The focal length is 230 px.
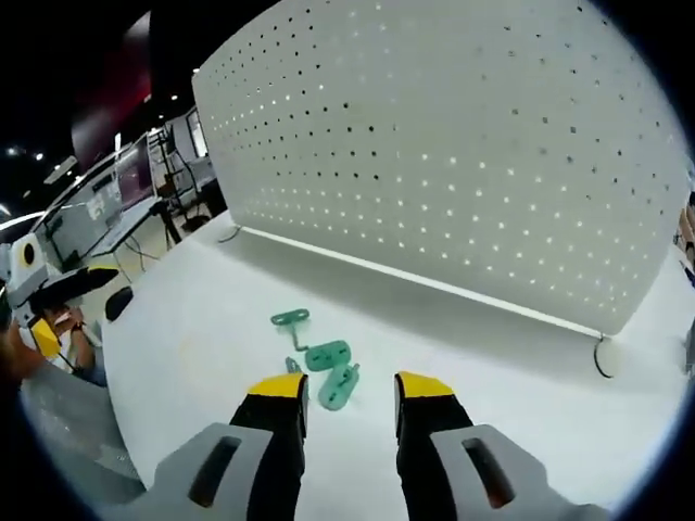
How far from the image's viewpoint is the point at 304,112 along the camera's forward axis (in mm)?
209

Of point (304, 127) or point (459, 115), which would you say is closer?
point (459, 115)

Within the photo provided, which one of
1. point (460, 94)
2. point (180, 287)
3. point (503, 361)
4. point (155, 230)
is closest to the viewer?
point (460, 94)

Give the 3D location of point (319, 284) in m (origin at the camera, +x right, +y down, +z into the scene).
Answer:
(-0.041, 0.021, 0.296)

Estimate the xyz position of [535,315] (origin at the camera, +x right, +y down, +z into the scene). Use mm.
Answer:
(215, 54, 200)

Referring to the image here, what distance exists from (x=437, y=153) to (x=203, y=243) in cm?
50.7

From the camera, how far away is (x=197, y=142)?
14.510 ft

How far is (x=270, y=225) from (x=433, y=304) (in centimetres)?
29.6

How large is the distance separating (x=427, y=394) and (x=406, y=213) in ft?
0.602

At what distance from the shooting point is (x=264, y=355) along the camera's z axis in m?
0.221

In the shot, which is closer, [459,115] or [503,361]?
[459,115]

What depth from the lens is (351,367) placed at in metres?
0.197

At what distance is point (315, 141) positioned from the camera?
0.229 meters

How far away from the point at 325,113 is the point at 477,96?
0.150 metres

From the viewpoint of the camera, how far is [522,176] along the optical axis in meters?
0.137

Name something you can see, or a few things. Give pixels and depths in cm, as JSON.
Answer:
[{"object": "white table", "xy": [196, 326], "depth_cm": 26.1}, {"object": "hooks", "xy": [325, 367], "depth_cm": 20.3}, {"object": "upright pegboard", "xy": [456, 140], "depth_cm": 15.4}]

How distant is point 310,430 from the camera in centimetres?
15.7

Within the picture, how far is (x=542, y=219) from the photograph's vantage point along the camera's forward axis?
14.5 cm
